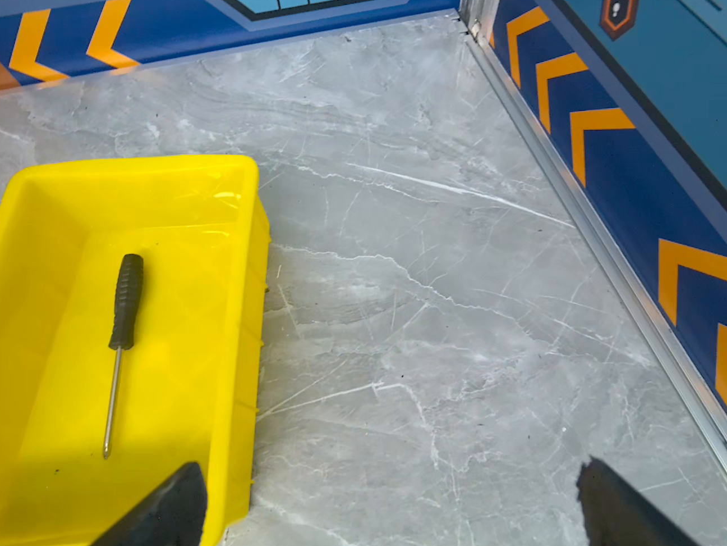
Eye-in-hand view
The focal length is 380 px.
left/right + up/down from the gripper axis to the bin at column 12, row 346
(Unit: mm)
To center the bin at column 12, row 346 on the tool axis, the gripper moves 263 mm to the left and 70 mm down.
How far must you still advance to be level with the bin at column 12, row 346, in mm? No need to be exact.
Still 143 mm.
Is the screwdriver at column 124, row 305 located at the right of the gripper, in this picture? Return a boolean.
false
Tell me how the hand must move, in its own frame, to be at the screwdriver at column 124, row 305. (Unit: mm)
The gripper should go 211 mm to the left, 65 mm down and 185 mm forward.
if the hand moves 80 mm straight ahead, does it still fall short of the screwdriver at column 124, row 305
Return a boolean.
true
